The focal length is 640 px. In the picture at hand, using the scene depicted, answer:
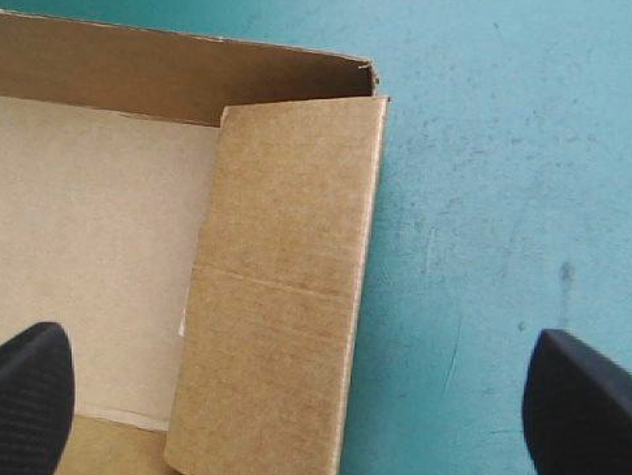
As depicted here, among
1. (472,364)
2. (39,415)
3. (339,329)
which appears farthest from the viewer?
(472,364)

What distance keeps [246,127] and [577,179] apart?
18.5 centimetres

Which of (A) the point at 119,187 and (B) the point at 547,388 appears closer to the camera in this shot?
(B) the point at 547,388

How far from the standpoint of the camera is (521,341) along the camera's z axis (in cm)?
35.0

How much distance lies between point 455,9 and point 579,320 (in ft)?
0.612

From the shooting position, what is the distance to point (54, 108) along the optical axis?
0.397 m

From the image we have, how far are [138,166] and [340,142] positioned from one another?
0.173 meters

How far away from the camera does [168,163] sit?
0.383 m

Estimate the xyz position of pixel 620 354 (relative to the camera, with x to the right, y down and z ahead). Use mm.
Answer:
(156, 60, 344)

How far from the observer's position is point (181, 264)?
1.230 ft

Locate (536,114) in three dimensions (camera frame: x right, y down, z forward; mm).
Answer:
(123, -69, 362)

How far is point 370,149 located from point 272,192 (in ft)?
0.176

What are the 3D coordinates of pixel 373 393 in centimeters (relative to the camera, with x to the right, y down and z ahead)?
(3.1, 8.4, 35.7)

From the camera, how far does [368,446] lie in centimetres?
35.4

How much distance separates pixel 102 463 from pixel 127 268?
0.111m

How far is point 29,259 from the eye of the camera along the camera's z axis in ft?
1.268

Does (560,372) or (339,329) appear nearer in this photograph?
(560,372)

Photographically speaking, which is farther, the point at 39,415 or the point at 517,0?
the point at 517,0

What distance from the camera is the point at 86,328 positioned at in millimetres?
376

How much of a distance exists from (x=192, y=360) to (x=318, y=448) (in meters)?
0.084

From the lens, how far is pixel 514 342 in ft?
1.151

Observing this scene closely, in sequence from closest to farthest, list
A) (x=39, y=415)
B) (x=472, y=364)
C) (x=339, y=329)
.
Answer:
(x=39, y=415), (x=339, y=329), (x=472, y=364)

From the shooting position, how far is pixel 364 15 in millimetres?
381
